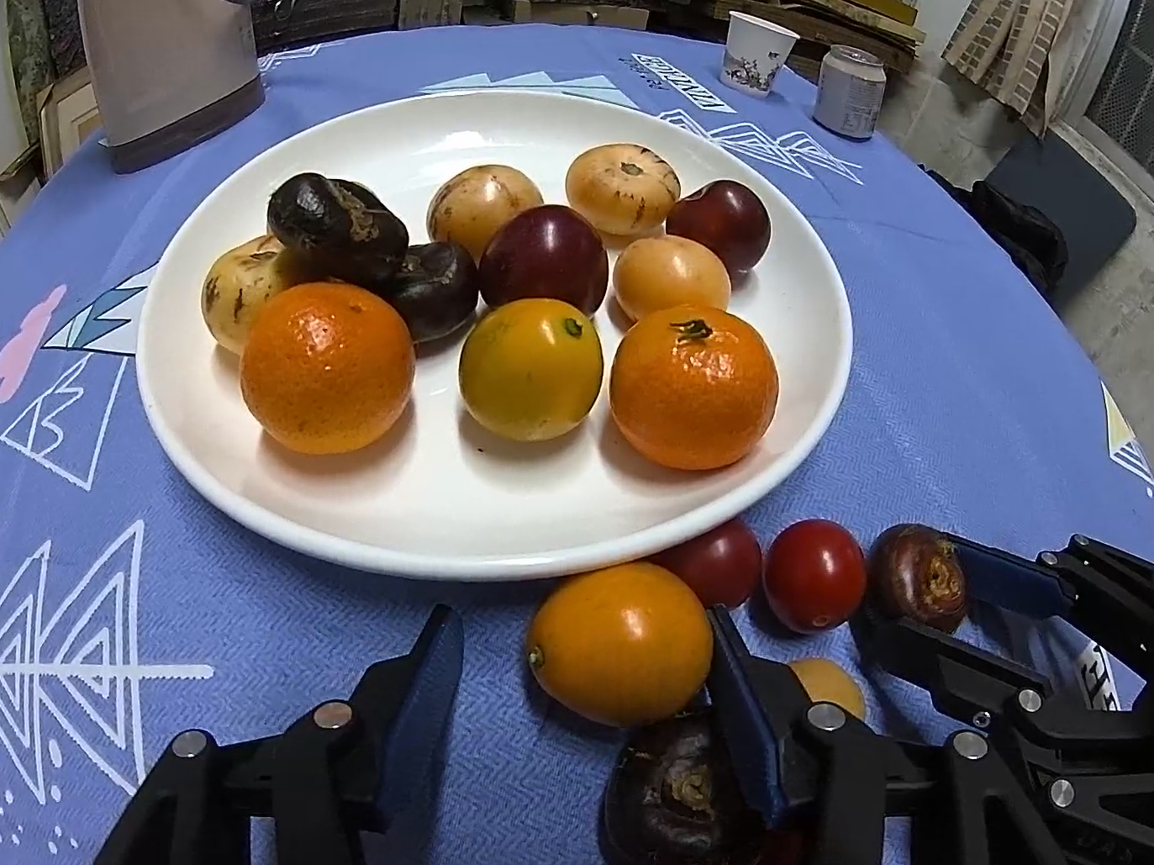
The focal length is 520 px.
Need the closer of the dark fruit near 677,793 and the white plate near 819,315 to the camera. The dark fruit
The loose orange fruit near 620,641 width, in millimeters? 37mm
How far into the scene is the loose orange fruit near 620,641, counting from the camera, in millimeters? 94mm
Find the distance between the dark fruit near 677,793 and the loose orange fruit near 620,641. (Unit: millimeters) 36mm
